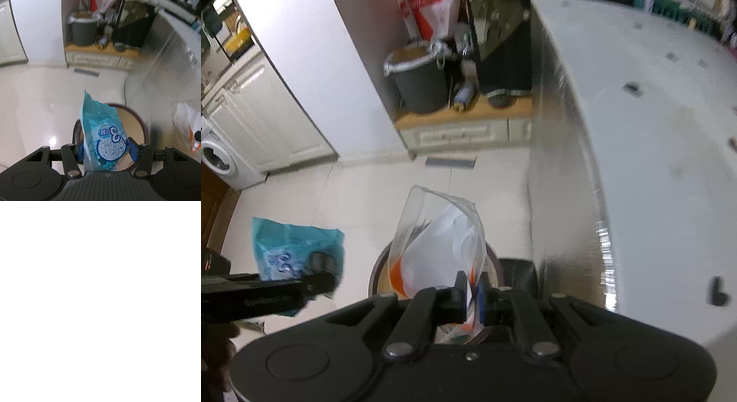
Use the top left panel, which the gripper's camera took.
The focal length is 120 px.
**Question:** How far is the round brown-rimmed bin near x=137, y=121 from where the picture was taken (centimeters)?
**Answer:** 40.5

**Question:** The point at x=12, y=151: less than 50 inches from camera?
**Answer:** Yes.

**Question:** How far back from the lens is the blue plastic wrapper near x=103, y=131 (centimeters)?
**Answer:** 11.0

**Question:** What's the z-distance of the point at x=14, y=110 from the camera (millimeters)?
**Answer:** 841

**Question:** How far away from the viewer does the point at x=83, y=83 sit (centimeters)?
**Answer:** 104.3

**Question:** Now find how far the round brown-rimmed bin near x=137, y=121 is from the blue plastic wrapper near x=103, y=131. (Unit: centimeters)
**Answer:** 32.8

